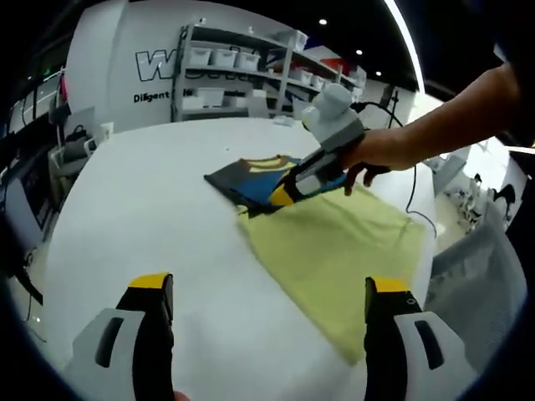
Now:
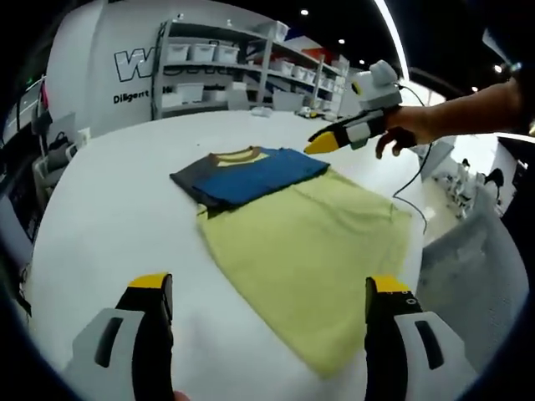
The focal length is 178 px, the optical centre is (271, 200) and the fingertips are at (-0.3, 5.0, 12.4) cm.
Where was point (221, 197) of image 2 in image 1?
[257, 200]
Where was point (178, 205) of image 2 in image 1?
[215, 206]
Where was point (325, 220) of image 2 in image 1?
[347, 228]
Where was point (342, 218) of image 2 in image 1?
[362, 226]
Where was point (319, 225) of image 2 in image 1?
[342, 231]
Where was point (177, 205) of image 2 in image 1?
[214, 205]
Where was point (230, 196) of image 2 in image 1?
[265, 200]
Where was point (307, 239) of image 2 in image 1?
[334, 243]
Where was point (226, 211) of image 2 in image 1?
[263, 214]
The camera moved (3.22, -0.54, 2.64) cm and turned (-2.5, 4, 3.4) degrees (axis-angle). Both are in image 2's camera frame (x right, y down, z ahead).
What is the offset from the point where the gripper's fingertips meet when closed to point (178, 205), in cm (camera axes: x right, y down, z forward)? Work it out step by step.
Match in image 1: (215, 206)
Lens distortion: too large to triangulate
Depth ≈ 24.4 cm
Right of the camera ≈ -14.0 cm
Down from the camera ≈ 0.9 cm
From the fingertips = (right, down, depth) - fingertips = (-14.0, 0.9, 24.4) - (-0.3, 5.0, 12.4) = (-13.7, -4.1, 12.0) cm
Would the fingertips close on that exact spot? no
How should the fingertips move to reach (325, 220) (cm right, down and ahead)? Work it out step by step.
Match in image 1: (347, 228)
Lens distortion: too large to triangulate
Depth ≈ 26.5 cm
Right of the camera ≈ 8.4 cm
Down from the camera ≈ 3.2 cm
From the fingertips = (right, down, depth) - fingertips = (8.4, 3.2, 26.5) - (-0.3, 5.0, 12.4) = (8.7, -1.8, 14.1) cm
Would the fingertips close on that exact spot? no
